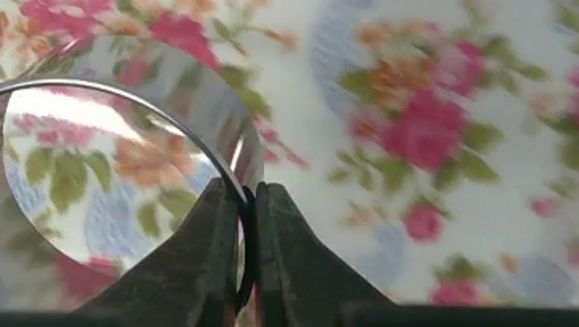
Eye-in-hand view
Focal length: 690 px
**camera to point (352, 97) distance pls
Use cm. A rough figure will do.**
21

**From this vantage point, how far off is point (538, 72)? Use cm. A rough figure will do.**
21

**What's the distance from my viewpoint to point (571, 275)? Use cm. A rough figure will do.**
22

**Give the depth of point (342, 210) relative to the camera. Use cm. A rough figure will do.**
22

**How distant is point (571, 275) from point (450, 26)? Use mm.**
86

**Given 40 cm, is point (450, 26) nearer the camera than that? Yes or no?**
Yes.

